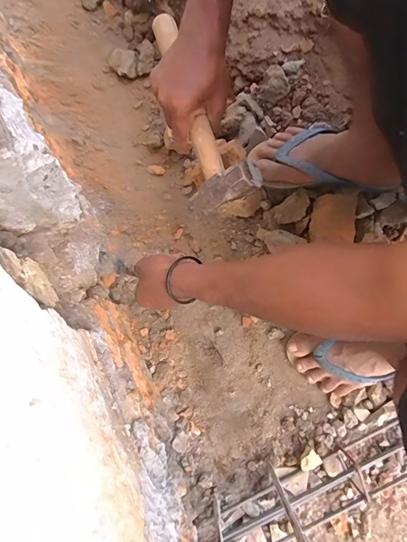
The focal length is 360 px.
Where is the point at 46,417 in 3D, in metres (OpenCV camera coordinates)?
(-0.118, 0.110, 0.269)

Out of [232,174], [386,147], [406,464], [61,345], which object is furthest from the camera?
[406,464]

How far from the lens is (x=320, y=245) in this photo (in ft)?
1.168

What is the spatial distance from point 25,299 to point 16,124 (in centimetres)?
17.1

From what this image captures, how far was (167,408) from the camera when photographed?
64.5cm

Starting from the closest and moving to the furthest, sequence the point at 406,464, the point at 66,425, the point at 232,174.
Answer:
the point at 66,425, the point at 232,174, the point at 406,464

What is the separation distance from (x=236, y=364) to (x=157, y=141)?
47.4 centimetres

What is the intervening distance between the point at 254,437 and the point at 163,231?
0.421m

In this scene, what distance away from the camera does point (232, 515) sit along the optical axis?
60.7cm

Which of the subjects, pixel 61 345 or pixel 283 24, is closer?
pixel 61 345

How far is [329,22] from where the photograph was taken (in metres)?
0.611

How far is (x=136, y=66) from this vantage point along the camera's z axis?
30.23 inches

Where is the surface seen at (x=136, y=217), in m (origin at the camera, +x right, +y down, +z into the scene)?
(-0.135, -0.107, 0.726)

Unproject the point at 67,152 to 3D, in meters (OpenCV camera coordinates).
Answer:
(-0.284, -0.247, 0.749)

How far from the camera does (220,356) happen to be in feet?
2.178

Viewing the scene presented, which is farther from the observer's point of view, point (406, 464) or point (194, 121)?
point (406, 464)

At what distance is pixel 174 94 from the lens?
42.0cm

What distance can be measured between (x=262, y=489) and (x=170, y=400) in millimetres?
214

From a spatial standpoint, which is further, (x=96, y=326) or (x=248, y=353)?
(x=248, y=353)

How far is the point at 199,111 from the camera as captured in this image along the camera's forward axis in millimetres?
446

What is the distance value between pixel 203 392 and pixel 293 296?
1.305 feet

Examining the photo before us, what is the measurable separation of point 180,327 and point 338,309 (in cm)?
42.1

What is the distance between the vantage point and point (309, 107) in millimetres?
668
